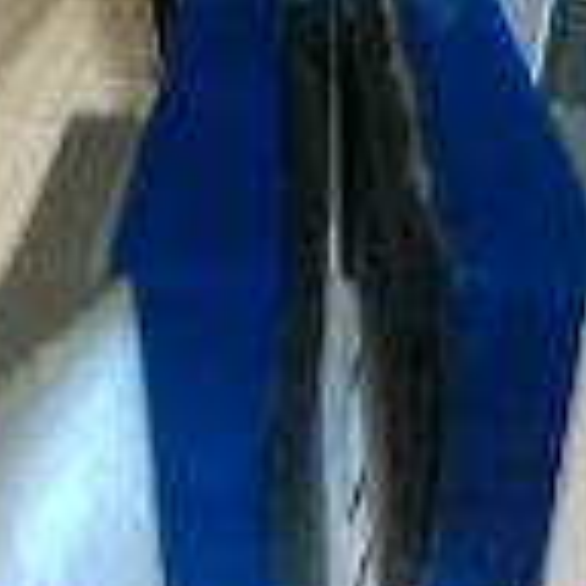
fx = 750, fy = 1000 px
More than 12 inches between the camera and point (57, 94)?
Answer: No.
Is it the case that point (21, 64) is closer to the camera than point (125, 70)?
Answer: Yes.
Camera distance of point (21, 155)?
Answer: Roughly 7.5 inches.
Could you estimate how far point (51, 70) is from the camera?
Answer: Roughly 7.7 inches.
Point (51, 70) to point (21, 155), how far?
Answer: Roughly 0.7 inches.
Point (100, 9) is how far from the camera?
Answer: Roughly 8.3 inches.
Distance of point (15, 70) from camera < 4 inches?
Answer: No.
